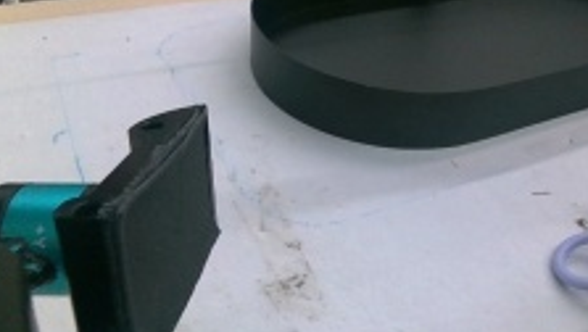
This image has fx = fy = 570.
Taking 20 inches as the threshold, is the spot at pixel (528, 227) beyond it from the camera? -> No.
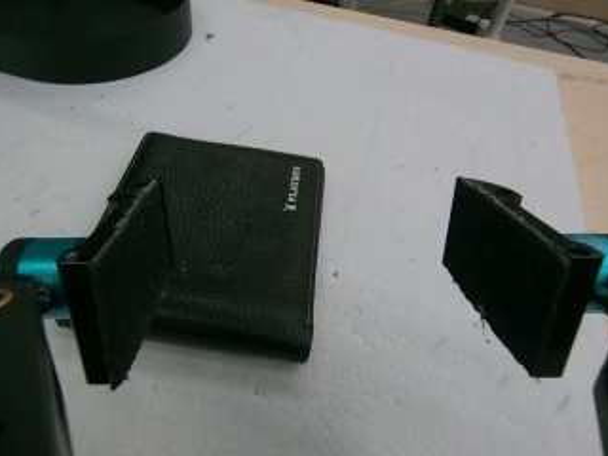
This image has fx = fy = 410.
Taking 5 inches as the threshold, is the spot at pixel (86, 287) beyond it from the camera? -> No.
